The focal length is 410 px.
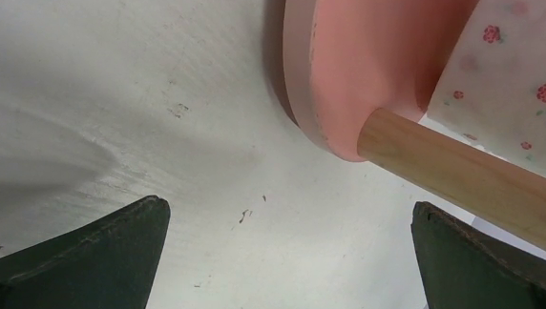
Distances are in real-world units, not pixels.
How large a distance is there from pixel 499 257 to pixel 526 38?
0.158 m

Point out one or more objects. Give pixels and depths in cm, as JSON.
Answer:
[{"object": "post", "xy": [519, 203], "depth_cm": 16.7}]

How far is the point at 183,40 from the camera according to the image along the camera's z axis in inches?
5.96

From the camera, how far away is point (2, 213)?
0.131 m

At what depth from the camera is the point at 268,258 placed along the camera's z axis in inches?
10.44

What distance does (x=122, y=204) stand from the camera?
163 mm

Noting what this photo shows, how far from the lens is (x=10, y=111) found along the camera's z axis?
0.120 metres

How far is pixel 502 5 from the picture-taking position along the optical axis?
8.10 inches

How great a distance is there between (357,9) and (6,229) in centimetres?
15.1

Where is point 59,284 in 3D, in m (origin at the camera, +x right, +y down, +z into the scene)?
(-0.044, 0.027, 0.088)

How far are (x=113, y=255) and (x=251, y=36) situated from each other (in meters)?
0.104

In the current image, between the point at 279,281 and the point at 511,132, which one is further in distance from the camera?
the point at 279,281

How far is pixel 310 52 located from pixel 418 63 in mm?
106

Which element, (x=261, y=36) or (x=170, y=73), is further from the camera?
(x=261, y=36)

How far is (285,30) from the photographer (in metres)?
0.165

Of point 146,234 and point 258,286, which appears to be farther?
point 258,286

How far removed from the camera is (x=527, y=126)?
0.203m

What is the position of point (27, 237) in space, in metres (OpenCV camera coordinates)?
(-0.080, 0.027, 0.140)
